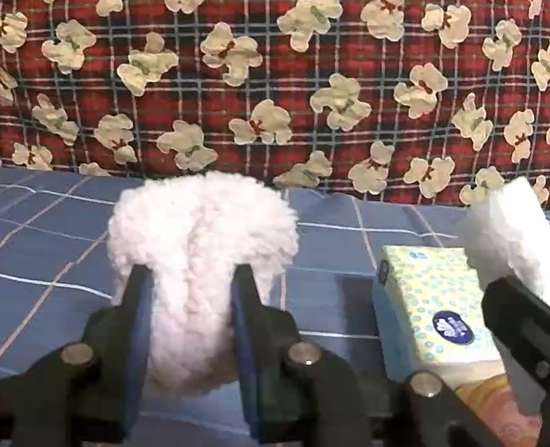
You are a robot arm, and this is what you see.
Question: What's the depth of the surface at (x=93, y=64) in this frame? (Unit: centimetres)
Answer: 43.4 cm

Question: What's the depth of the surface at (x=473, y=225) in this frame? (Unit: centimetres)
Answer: 12.7 cm

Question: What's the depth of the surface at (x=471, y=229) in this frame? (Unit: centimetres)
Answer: 12.9 cm

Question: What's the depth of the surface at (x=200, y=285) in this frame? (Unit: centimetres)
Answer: 11.3 cm

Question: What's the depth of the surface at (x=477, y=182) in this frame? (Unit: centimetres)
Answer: 54.3 cm

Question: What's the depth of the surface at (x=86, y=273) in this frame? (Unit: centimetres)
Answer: 30.3 cm

